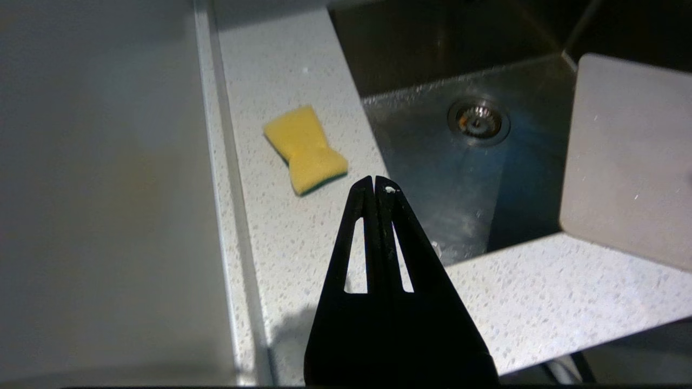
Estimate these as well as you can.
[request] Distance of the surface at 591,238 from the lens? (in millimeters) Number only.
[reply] 337
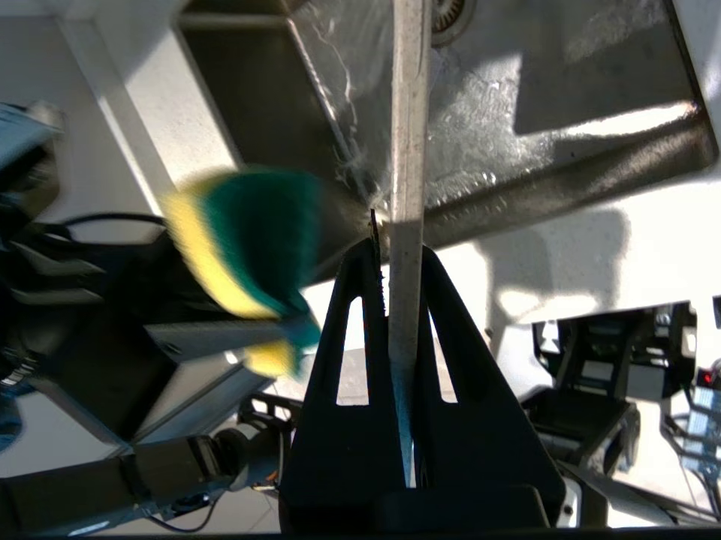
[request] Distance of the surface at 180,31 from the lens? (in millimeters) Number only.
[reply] 686
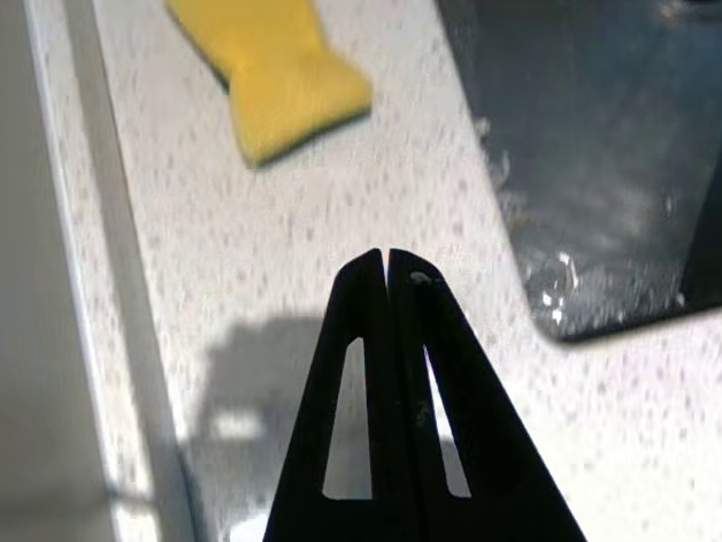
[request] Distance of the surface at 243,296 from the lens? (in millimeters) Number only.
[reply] 318
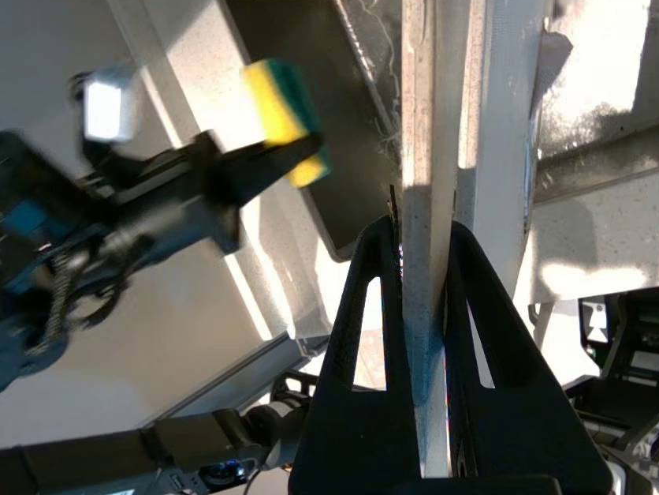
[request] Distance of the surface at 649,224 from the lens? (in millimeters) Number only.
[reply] 419
